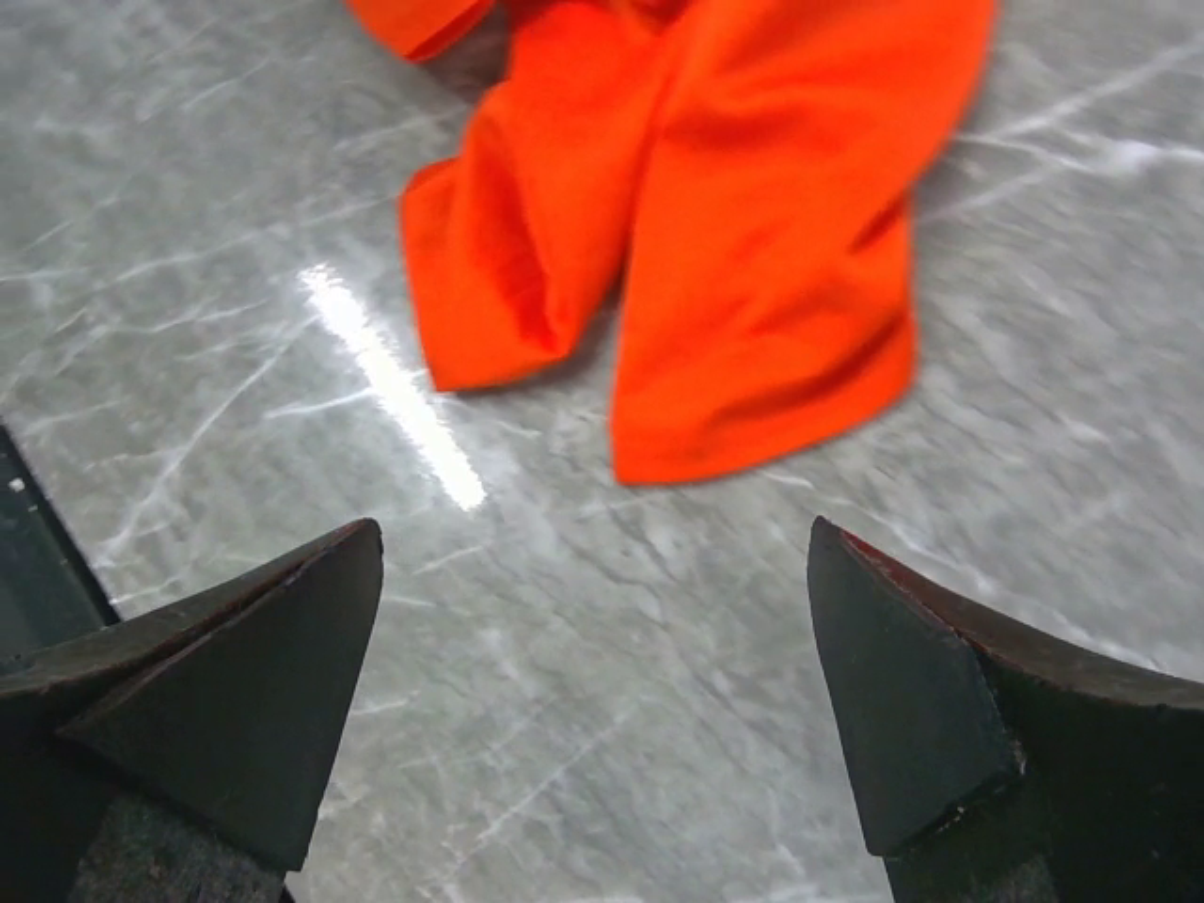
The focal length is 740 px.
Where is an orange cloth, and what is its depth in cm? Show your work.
Location: (734, 149)
Edge pixels: (405, 240), (909, 240)
Apparent size = 909 - 405 = 504 px
True size ≈ 18.7 cm
Depth = focal length · true size / apparent size = 740 · 18.7 / 504 = 27.5 cm
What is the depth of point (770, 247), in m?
0.254
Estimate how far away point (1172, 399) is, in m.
0.262
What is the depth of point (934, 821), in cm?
8.9
